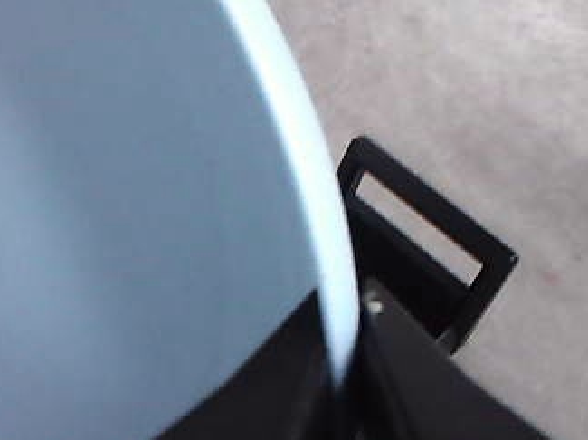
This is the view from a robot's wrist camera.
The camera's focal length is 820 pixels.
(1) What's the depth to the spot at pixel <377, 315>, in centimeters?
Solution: That's 12 cm.
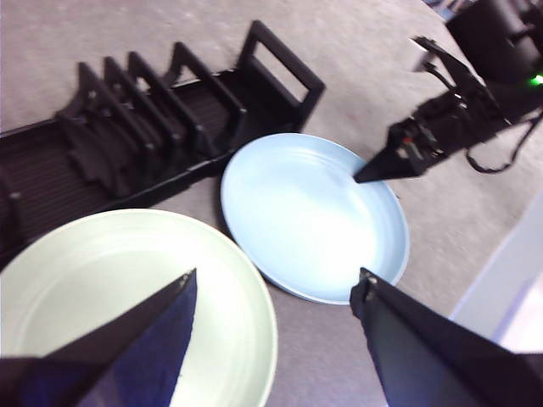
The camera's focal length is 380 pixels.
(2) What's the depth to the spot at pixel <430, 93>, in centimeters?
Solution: That's 63 cm.
